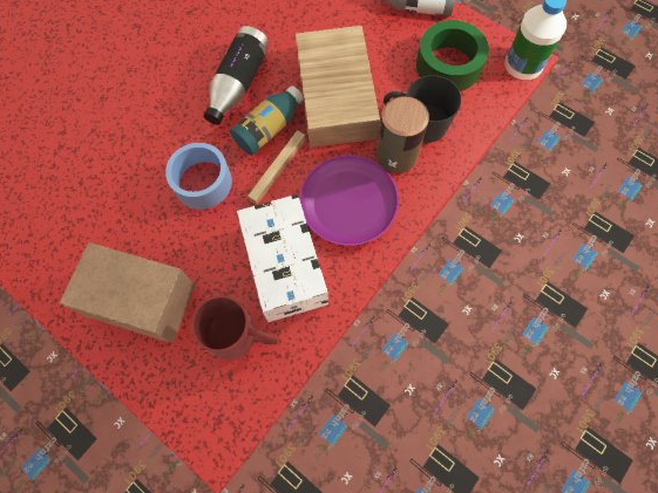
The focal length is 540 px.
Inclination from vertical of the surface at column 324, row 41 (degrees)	90°
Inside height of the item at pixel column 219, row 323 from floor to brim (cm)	8.0 cm
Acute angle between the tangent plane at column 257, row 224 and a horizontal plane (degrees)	0°
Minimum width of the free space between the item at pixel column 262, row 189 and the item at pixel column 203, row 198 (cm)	3.6 cm
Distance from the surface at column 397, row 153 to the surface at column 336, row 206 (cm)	12.3 cm
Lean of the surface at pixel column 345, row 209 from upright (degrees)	90°
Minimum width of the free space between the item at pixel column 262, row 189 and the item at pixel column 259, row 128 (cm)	2.0 cm
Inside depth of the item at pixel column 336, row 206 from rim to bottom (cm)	1.6 cm
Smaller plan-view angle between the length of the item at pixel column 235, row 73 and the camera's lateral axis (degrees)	70°
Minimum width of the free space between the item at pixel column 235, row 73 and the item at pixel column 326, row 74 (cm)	4.7 cm
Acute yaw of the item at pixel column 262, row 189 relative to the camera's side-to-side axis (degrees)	57°
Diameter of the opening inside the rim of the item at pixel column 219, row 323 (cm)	6.7 cm
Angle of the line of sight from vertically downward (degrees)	19°
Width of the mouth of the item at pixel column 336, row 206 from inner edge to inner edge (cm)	14.6 cm
